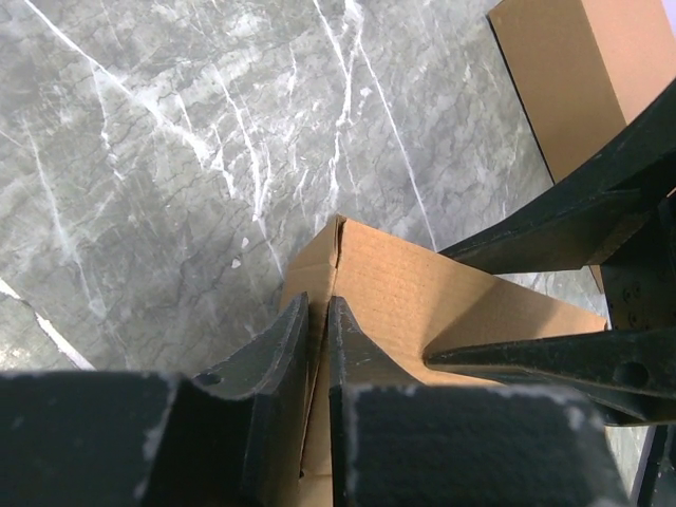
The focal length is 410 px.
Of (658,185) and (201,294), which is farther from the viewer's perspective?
(201,294)

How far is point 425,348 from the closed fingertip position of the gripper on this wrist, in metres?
0.054

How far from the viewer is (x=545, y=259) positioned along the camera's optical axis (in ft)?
0.585

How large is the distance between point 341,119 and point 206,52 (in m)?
0.078

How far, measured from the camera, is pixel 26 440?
30 mm

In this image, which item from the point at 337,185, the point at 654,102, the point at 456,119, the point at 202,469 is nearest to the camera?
the point at 202,469

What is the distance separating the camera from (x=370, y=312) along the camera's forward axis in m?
0.163

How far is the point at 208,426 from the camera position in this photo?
0.148 feet

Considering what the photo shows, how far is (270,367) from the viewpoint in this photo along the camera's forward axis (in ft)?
0.277

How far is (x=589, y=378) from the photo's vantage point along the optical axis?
12.5 centimetres

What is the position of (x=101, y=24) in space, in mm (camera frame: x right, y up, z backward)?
(-98, 96, -170)

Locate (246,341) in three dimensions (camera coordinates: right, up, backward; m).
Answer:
(-0.040, -0.038, -0.184)

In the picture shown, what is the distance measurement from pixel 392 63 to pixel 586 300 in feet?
0.831

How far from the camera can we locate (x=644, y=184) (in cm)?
13.0

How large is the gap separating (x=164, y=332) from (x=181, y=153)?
0.077 meters

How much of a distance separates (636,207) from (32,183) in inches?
8.50

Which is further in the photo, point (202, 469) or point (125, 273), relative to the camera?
point (125, 273)

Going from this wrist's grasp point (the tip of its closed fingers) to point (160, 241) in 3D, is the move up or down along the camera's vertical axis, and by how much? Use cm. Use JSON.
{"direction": "up", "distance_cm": 2.4}

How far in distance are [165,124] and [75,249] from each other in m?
0.065

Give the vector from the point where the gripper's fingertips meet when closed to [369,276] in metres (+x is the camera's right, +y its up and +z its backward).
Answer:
(0.019, 0.010, -0.013)

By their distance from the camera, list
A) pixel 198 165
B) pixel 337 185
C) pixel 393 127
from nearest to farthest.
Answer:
pixel 198 165
pixel 337 185
pixel 393 127

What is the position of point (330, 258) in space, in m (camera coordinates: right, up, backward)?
(-0.002, -0.001, -0.156)

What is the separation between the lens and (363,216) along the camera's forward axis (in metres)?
0.231

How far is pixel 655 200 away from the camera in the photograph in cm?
13.9

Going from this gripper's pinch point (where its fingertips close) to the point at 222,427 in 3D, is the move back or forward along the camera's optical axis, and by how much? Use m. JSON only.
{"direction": "back", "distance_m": 0.101}

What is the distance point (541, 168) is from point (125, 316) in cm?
32.4

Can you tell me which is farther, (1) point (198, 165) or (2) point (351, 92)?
(2) point (351, 92)
